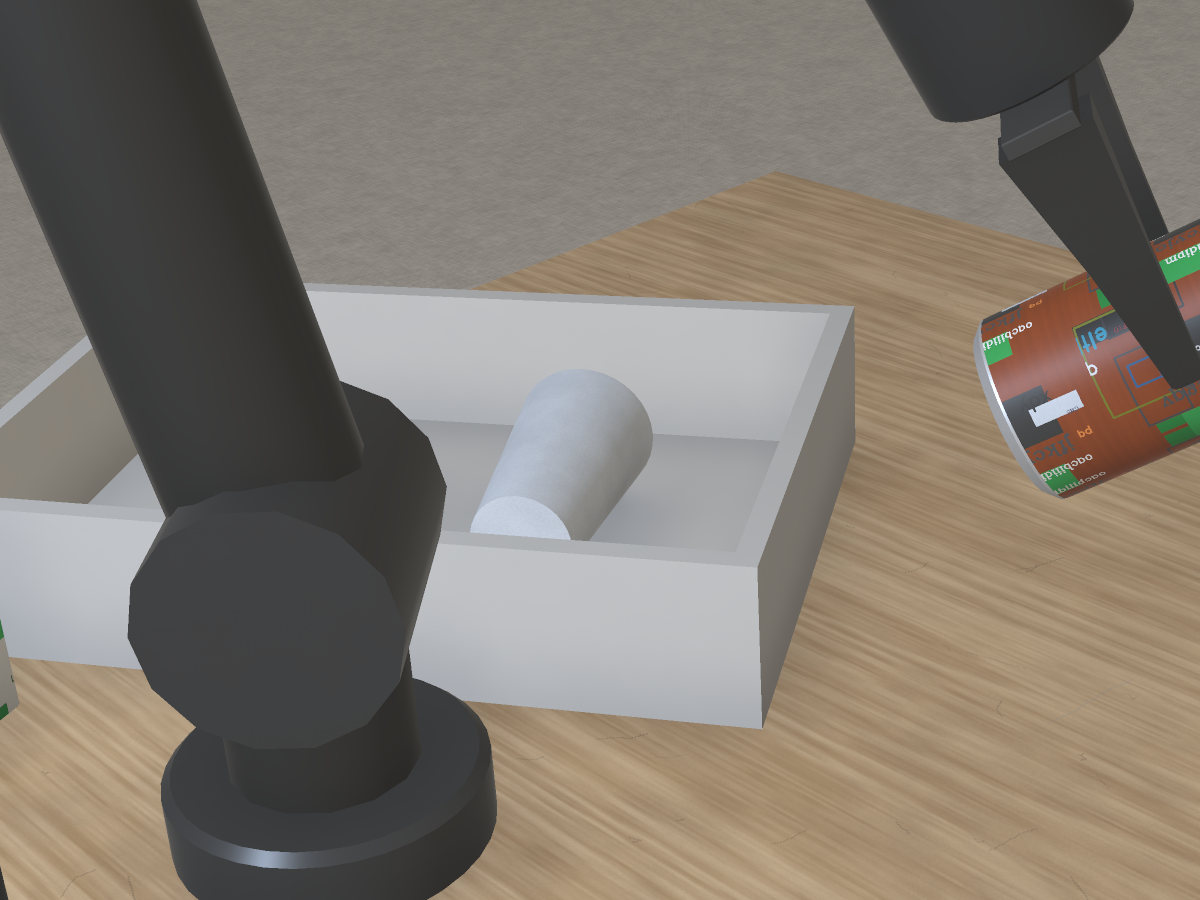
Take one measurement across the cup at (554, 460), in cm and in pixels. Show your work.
Physical span ~ 5.9 cm
Opposite edges: (508, 440), (625, 491)
Span in the image = sqrt((625 - 508)**2 + (491 - 440)**2) = 128 px
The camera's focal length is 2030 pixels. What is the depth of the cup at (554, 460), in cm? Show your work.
Distance from the camera = focal length * physical span / span in the image = 2030 * 5.9 / 128 = 93.6 cm
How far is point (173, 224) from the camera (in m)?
0.628
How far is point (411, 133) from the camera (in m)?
4.500
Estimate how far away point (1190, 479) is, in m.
0.978
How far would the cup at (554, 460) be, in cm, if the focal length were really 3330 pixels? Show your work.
Distance from the camera = focal length * physical span / span in the image = 3330 * 5.9 / 128 = 153.5 cm
